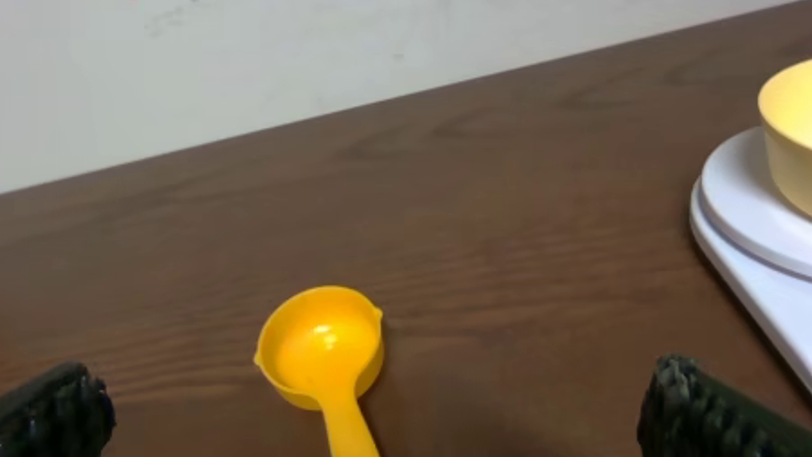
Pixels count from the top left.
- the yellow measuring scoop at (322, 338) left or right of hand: left
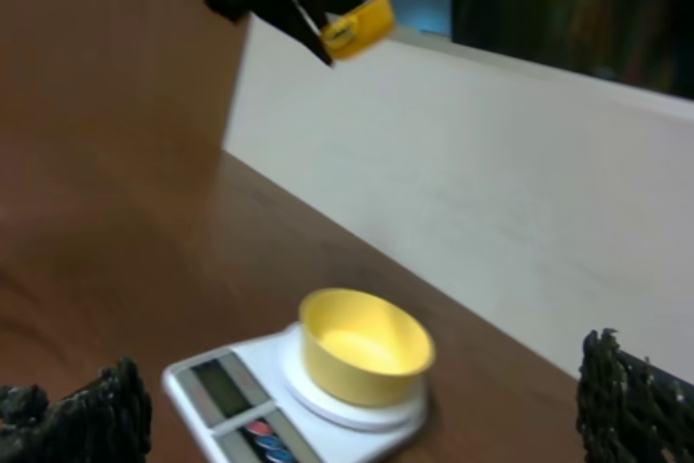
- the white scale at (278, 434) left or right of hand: left
